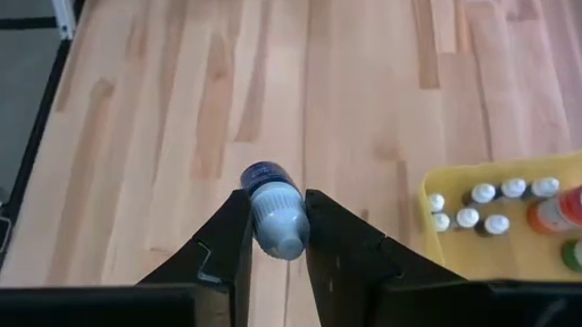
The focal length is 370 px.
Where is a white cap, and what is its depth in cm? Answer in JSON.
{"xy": [467, 217], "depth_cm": 36.3}
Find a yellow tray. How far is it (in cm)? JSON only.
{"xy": [517, 256], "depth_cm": 37.7}
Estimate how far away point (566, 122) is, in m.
0.417
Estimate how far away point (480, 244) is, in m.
0.387
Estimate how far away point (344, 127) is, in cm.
46.1
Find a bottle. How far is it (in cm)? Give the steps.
Location: (581, 208)
Edge pixels: (569, 189), (575, 229)
Size in pixels = sqrt((575 - 569)**2 + (229 - 189)**2) = 40 px
Physical size ~ 3.7 cm
Depth = focal length * physical size / size in pixels = 370 * 3.7 / 40 = 34.2 cm
